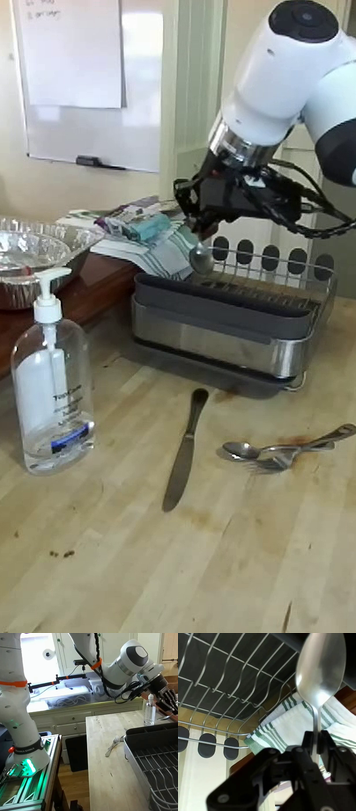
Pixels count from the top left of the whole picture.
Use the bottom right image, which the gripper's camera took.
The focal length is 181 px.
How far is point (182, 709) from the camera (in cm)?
40.6
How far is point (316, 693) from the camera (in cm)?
15.9
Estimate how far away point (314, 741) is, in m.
0.157
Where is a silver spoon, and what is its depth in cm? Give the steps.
Location: (321, 664)
Opposite edges: (295, 682), (335, 693)
Apparent size = sqrt((335 - 295)^2 + (693 - 682)^2) = 41 px
Physical size ≈ 3.8 cm
Distance from the camera = focal length * physical size / apparent size = 181 * 3.8 / 41 = 16.8 cm
